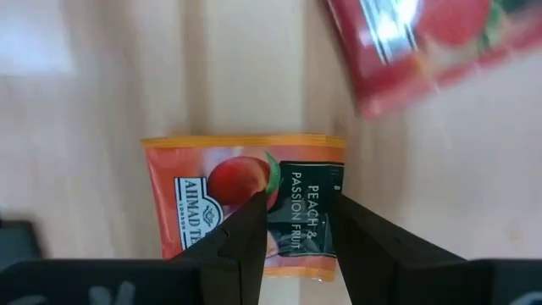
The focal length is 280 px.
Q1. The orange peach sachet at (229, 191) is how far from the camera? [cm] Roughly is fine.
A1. Its depth is about 10 cm.

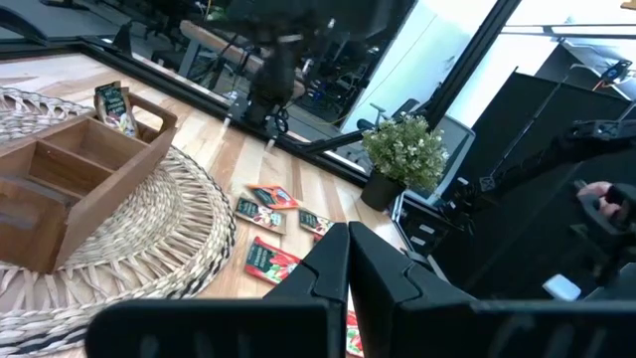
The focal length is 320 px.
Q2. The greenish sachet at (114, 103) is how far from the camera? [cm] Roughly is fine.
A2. Its depth is about 37 cm.

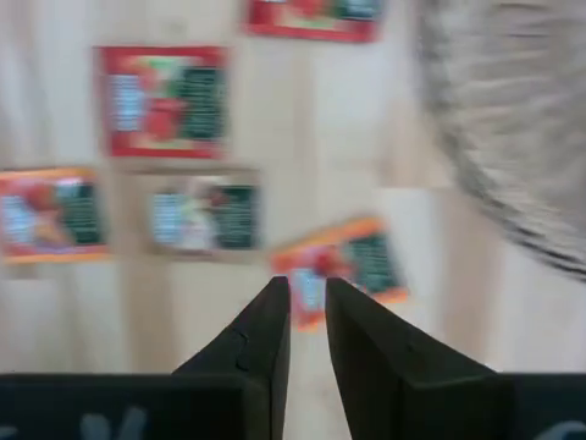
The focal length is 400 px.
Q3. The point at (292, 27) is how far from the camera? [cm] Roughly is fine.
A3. Its depth is about 22 cm.

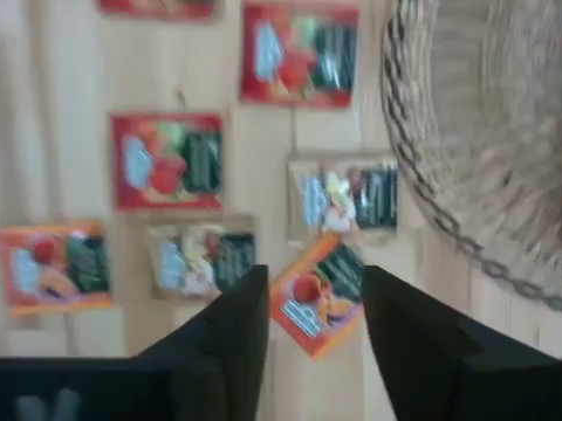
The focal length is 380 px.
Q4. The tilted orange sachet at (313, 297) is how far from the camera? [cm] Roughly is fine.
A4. Its depth is about 28 cm.

